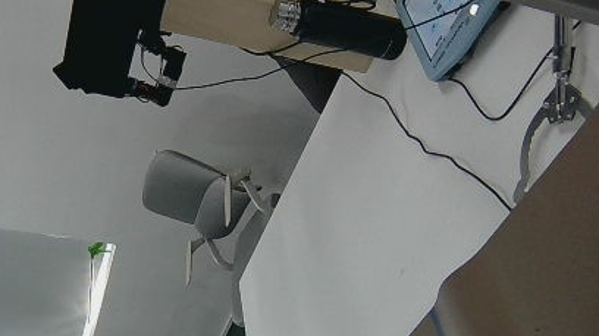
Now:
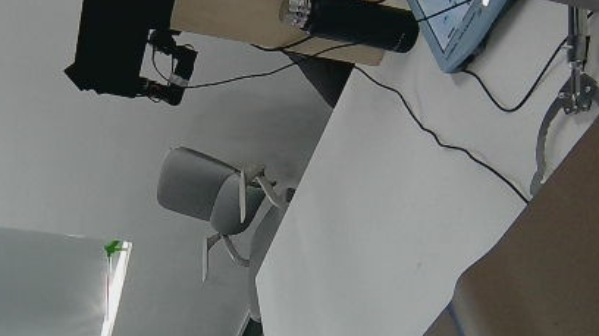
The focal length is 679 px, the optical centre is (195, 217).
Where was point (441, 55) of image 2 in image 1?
[428, 63]
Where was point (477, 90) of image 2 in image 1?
[464, 98]
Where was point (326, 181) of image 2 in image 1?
[312, 186]
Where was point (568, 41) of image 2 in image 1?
[554, 52]
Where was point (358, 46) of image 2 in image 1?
[347, 52]
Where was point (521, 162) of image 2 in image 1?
[506, 170]
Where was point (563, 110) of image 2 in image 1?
[547, 120]
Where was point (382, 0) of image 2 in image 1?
[371, 7]
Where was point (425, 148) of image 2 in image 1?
[410, 155]
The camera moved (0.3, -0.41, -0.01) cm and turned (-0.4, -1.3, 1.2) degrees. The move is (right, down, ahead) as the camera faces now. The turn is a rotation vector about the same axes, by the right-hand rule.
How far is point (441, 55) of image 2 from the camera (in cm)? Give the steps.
Same point in image 1: (428, 63)
Lens distortion: small
Corrected for the turn = (428, 63) rotated by (0.4, 1.3, -1.2) degrees = (442, 52)
Shift in y = 52 − 55 = -3 px, too small to triangulate
Estimated depth ≈ 99.1 cm
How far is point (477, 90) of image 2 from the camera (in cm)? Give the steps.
Same point in image 1: (464, 98)
Lens distortion: small
Corrected for the turn = (464, 98) rotated by (0.4, 1.3, -1.2) degrees = (480, 86)
Shift in y = 86 − 90 = -4 px, too small to triangulate
Estimated depth ≈ 93.9 cm
